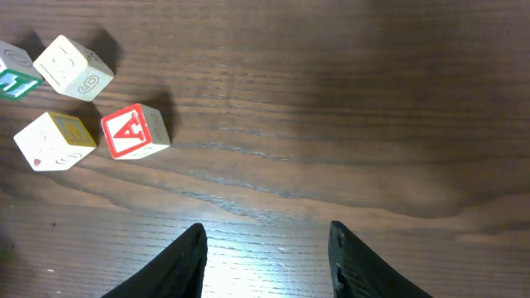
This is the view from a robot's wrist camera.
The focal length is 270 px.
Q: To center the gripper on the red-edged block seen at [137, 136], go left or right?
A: left
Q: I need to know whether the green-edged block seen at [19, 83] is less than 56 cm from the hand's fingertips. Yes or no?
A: yes
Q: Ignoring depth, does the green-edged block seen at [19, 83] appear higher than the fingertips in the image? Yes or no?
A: yes
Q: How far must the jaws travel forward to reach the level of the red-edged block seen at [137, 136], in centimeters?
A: 9.1 cm
